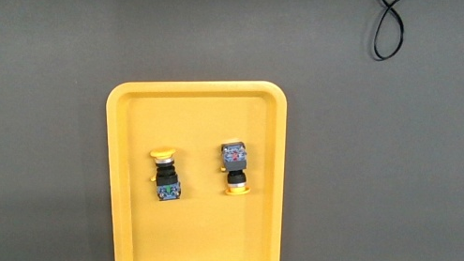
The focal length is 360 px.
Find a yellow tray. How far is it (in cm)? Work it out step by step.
Location: (204, 240)
Edges: (111, 185), (282, 185)
Span in pixels = 282 - 111 = 171 px
True span ≈ 26.6 cm
Distance from the camera = focal length · true span / span in pixels = 360 · 26.6 / 171 = 56.0 cm
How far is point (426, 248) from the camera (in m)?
0.603
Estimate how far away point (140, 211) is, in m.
0.600
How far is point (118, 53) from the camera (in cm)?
55.1
